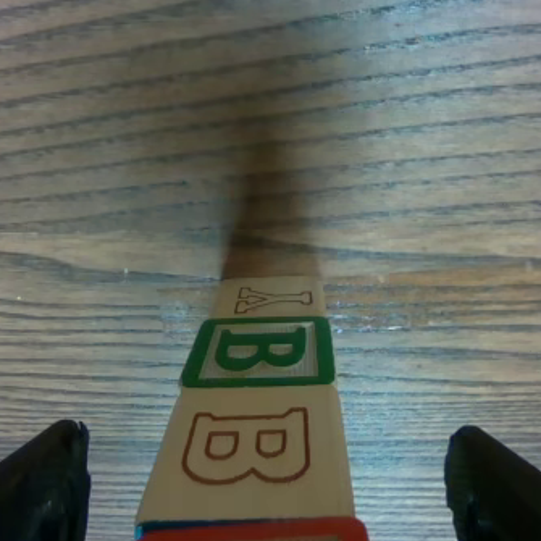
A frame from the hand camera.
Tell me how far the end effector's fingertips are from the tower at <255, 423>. 0.014 m.
